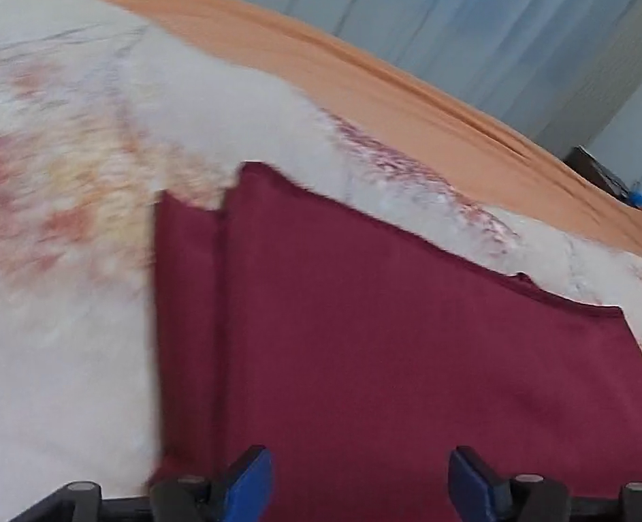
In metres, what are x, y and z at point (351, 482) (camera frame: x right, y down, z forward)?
(0.013, 0.096, 0.207)

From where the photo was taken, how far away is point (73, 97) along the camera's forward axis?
27.2 centimetres

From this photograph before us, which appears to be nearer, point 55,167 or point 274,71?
point 55,167

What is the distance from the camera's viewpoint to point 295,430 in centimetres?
20.4

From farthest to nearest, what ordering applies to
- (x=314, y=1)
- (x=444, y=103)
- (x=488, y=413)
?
(x=314, y=1), (x=444, y=103), (x=488, y=413)

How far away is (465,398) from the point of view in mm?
272

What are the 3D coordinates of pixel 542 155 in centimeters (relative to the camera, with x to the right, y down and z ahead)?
(61.2, -31.4, 132.0)

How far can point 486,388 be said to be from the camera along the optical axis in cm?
28.4

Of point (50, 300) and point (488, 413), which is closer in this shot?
point (50, 300)

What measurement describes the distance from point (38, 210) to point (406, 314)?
208 mm

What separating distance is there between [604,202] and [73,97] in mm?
1497

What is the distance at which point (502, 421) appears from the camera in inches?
10.85

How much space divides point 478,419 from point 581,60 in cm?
261.1

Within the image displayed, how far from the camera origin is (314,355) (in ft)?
0.780

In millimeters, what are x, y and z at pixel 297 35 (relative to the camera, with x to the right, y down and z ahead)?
(-59, -501, 1053)

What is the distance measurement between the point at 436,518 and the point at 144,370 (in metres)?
0.154

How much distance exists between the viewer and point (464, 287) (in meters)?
0.353

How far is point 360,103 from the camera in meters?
0.908

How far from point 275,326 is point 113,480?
104mm

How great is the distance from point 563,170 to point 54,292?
1.437 m

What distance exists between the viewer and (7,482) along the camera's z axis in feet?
0.462

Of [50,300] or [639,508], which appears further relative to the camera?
[50,300]

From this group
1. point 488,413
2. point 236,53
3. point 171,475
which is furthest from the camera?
point 236,53
